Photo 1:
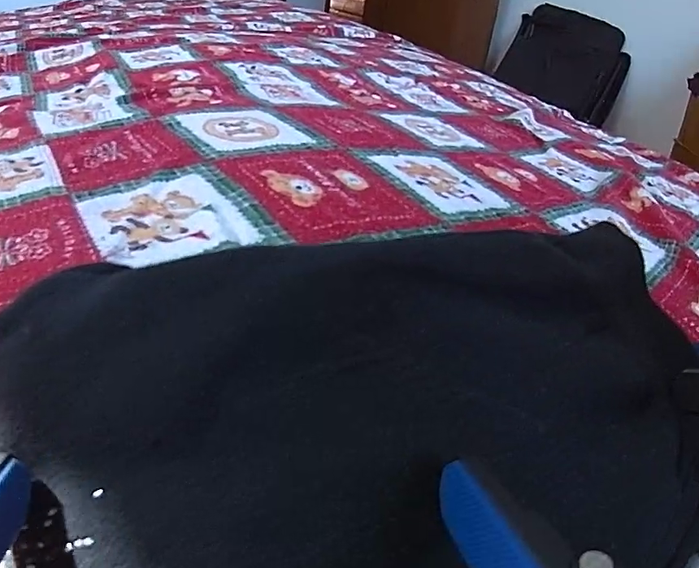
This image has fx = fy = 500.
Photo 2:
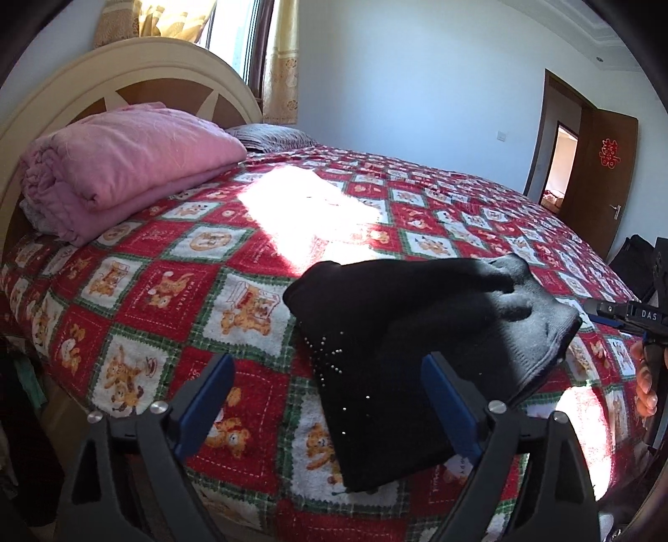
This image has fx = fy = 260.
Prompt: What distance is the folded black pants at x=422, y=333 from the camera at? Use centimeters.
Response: 17.0 centimetres.

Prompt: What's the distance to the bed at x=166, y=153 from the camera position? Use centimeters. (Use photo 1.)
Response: 28.9 centimetres.

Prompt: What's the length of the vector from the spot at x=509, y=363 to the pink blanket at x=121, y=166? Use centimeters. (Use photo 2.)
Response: 54.1 centimetres.

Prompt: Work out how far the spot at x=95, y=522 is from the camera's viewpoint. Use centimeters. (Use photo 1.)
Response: 8.8 centimetres.

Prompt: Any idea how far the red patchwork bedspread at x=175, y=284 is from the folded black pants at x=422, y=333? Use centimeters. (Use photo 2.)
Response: 23.2 centimetres.

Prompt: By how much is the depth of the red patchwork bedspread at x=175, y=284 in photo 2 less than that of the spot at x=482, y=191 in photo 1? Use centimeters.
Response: 11.2 centimetres.

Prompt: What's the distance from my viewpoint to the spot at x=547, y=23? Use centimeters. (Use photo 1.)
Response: 206.8 centimetres.

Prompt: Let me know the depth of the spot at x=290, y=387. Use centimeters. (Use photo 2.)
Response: 17.2 centimetres.

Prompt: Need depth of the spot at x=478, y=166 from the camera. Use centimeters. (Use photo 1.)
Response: 38.7 centimetres.

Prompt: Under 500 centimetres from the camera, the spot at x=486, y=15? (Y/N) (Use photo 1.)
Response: Y.

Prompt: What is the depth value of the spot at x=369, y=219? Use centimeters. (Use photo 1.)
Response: 26.1 centimetres.

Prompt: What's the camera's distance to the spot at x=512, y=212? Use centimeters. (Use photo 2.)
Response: 71.1 centimetres.

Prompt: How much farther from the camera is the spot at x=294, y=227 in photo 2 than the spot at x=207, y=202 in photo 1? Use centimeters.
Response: 10.0 centimetres.

